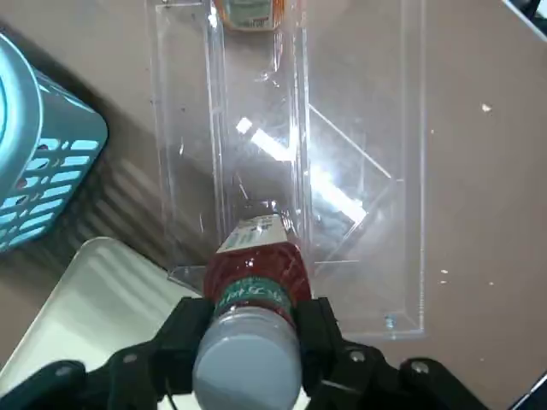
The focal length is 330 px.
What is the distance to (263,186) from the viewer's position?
388 millimetres

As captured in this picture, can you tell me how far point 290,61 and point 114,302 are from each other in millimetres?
355

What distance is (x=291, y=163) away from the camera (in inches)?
15.18

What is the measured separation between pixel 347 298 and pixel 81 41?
0.430m

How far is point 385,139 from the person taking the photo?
38.4 centimetres

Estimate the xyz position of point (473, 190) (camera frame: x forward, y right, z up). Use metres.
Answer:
(0.391, 0.234, 0.022)

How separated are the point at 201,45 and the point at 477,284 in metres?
0.435

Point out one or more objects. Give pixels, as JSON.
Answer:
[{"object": "Oriental Leaf bottle", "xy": [258, 272]}]

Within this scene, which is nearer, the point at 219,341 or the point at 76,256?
the point at 219,341

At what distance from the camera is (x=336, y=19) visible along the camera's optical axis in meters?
0.368

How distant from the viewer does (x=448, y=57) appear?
373 mm

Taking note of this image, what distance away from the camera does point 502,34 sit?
1.217ft

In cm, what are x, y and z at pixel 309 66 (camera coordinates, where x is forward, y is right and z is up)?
(37.3, 3.8, 16.1)

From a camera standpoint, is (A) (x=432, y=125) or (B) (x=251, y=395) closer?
(B) (x=251, y=395)

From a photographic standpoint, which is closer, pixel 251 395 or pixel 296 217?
pixel 251 395

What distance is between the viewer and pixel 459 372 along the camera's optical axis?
0.419 m

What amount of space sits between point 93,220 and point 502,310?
0.514 m

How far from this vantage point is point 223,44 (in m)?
0.369
